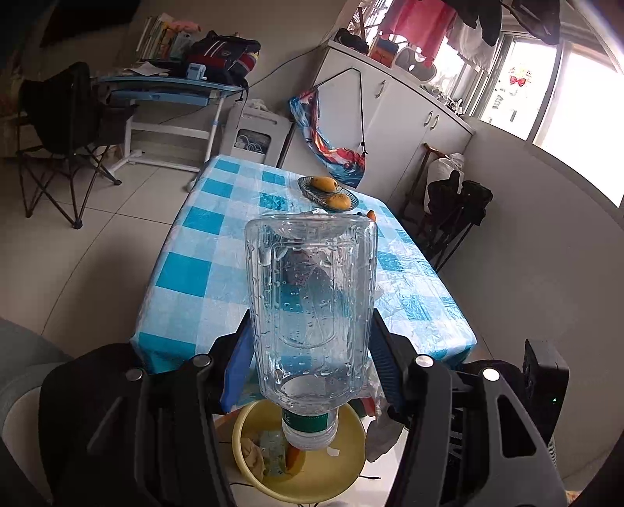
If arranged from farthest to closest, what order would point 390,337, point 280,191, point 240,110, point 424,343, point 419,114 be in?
point 419,114
point 240,110
point 280,191
point 424,343
point 390,337

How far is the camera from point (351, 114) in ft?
3.93

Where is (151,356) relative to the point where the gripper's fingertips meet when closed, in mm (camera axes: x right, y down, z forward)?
(-141, 57, 35)

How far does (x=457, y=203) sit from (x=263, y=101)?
4.214ft

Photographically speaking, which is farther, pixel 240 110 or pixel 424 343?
pixel 240 110

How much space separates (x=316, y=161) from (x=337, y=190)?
87.1 cm

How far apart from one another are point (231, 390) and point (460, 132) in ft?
6.19

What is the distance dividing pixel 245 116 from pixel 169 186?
0.56 metres

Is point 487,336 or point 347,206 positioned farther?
point 487,336

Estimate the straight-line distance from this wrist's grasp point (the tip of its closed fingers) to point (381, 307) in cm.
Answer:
21.9

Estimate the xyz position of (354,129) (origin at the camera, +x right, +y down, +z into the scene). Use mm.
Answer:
(257, -728, 1260)

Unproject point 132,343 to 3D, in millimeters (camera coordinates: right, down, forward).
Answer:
(-159, 81, 160)

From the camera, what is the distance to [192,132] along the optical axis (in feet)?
3.76

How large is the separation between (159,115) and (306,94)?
0.95 meters

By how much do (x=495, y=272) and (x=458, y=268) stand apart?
275mm

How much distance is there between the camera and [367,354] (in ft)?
0.36

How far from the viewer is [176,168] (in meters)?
1.26

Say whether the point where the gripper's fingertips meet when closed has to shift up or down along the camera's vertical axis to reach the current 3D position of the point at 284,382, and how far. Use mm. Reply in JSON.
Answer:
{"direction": "down", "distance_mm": 24}

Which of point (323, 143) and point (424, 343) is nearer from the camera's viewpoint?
point (424, 343)

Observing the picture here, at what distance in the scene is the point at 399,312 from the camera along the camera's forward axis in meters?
0.33

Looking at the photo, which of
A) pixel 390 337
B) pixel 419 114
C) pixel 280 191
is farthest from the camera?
pixel 419 114

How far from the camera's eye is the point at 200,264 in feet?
0.85

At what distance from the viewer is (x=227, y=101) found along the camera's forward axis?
1106 mm

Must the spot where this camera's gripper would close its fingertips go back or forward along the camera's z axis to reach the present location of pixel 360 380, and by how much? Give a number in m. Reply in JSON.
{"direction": "back", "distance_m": 0.023}

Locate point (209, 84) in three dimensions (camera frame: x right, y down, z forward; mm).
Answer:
(-428, -721, 768)

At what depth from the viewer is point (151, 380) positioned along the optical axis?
66 mm

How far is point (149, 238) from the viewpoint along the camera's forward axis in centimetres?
80.0
